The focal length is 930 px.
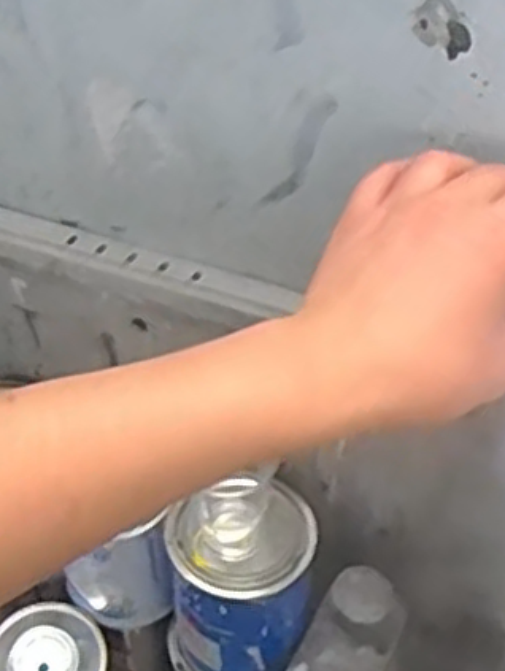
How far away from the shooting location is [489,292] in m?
0.36

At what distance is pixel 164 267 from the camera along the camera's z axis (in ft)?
2.08

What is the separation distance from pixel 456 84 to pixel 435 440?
0.29 m

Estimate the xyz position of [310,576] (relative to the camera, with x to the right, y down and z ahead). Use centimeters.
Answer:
(4.1, 17.8, 72.7)

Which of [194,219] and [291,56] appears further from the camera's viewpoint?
[194,219]

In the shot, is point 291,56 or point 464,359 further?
point 291,56

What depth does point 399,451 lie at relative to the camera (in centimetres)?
69.3

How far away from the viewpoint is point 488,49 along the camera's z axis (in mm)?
449

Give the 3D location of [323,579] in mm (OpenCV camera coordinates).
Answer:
(51, 183, 739)

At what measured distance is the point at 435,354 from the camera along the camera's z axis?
1.168ft

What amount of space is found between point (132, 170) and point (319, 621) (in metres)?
0.39

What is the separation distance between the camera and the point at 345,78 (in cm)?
49.1

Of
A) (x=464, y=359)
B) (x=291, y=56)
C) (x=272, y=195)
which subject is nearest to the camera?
(x=464, y=359)

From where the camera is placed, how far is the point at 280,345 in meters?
0.35

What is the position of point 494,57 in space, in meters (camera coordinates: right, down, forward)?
(0.115, -0.134, 0.450)

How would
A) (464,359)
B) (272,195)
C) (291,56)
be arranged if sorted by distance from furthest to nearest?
(272,195), (291,56), (464,359)

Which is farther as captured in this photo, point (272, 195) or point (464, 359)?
point (272, 195)

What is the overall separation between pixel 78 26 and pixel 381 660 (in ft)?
1.68

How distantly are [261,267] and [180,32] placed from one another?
6.39 inches

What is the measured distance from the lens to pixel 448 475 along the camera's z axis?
0.69m

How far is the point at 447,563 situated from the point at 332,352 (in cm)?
43.2

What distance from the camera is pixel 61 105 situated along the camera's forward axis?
59.6 centimetres

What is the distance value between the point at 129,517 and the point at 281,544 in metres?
0.37
